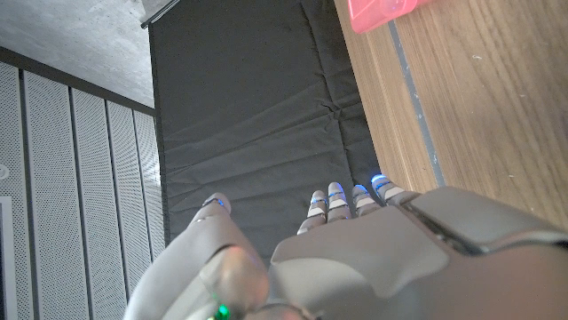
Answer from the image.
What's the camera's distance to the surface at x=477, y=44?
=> Approximately 5.6 in.
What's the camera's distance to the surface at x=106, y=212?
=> Approximately 50.3 in.
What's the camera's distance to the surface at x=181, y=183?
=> Approximately 33.0 in.
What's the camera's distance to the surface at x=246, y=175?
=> Approximately 29.2 in.
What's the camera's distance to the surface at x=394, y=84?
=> Approximately 11.7 in.
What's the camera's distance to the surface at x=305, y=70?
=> Approximately 26.3 in.
